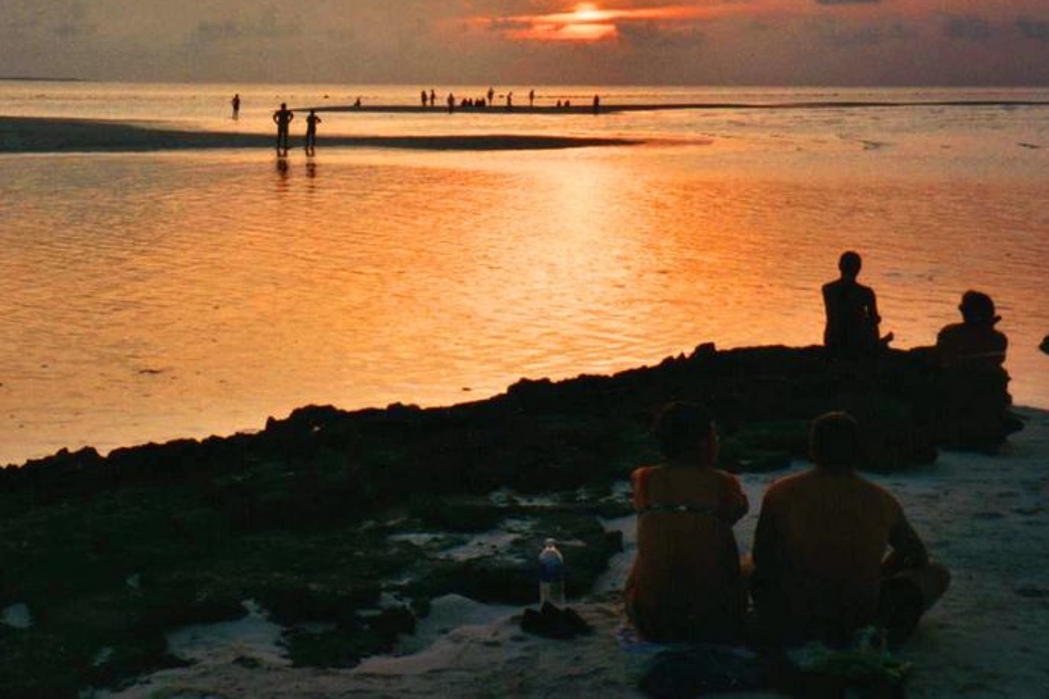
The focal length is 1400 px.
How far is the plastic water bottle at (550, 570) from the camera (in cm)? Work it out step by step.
Edge pixels: (550, 539), (553, 607)
Real size ≈ 37.0 cm
Size in pixels = √((553 − 550)² + (607 − 539)²) = 68 px
Depth = focal length × real size ÷ size in pixels = 1400 × 37.0 ÷ 68 = 761.8 cm
